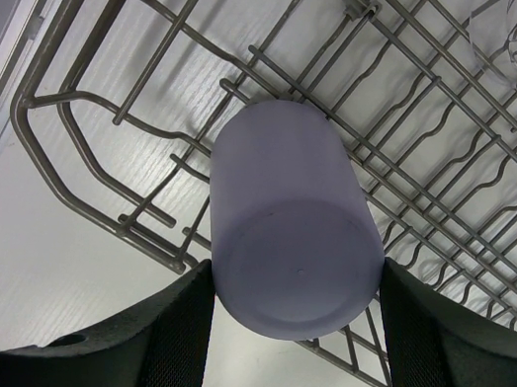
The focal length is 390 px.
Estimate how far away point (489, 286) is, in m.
0.31
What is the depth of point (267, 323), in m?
0.14
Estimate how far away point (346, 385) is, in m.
0.35
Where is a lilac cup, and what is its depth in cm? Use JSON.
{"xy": [295, 227], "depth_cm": 12.5}
